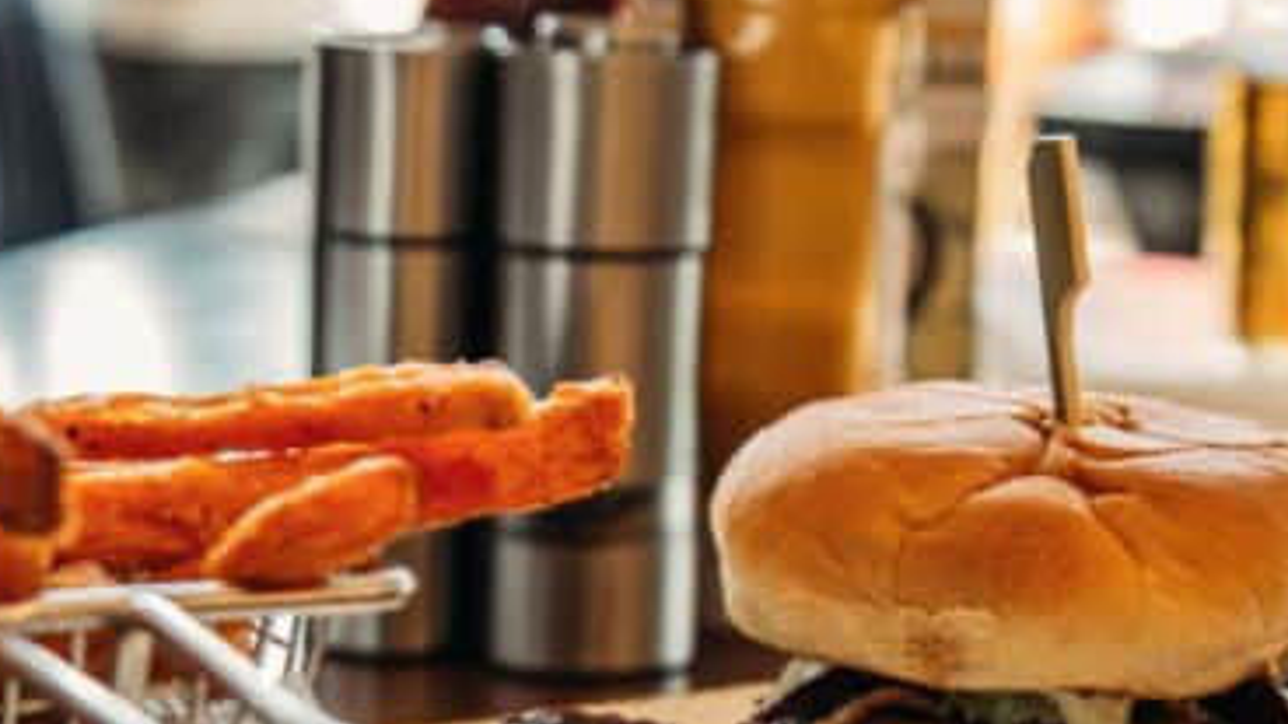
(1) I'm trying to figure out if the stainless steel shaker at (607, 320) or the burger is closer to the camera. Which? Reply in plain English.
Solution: Of the stainless steel shaker at (607, 320) and the burger, the one in front from the camera's view is the burger.
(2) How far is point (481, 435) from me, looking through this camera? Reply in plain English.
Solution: From where the picture was taken, point (481, 435) is about 28.6 inches away.
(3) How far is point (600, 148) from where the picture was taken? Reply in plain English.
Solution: The camera is separated from point (600, 148) by 38.0 inches.
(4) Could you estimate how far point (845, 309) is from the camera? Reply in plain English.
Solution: The camera is separated from point (845, 309) by 41.5 inches.
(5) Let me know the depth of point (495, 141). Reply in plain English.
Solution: By my estimate, point (495, 141) is 38.4 inches from the camera.
